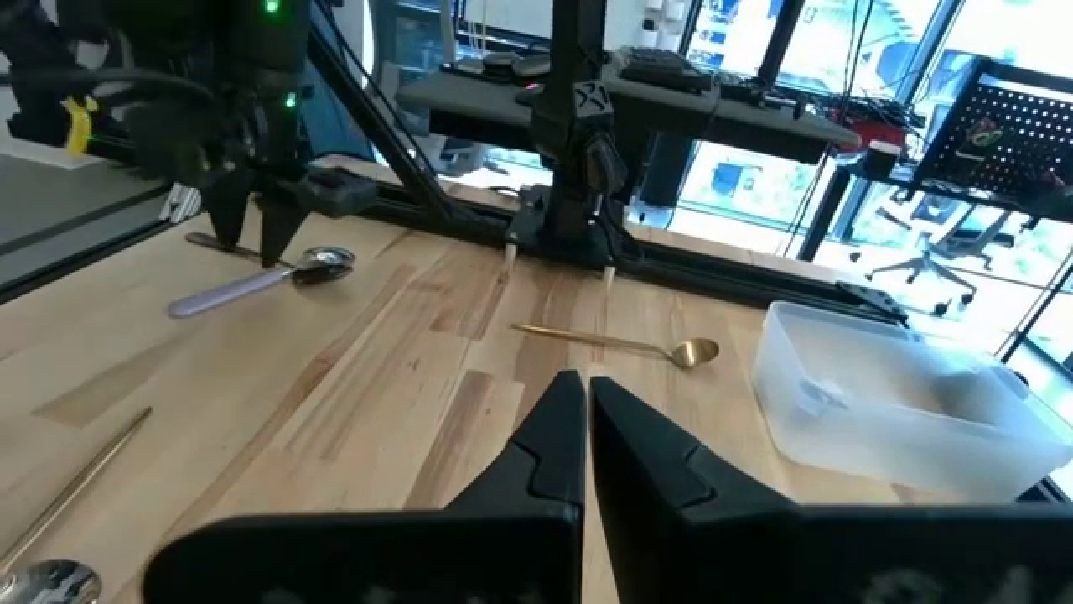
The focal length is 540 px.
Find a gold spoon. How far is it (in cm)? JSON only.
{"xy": [694, 351], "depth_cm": 46.0}
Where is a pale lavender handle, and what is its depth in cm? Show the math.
Location: (207, 301)
Endpoints: (168, 313), (289, 273)
Apparent size = √((289 − 168)² + (313 − 273)²) = 127 px
True size ≈ 9.6 cm
Distance = focal length × true size / apparent size = 540 × 9.6 / 127 = 40.8 cm
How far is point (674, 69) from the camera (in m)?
0.953
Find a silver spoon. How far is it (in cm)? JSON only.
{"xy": [326, 262], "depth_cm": 47.6}
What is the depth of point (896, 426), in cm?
35.6
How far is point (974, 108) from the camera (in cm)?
184.0
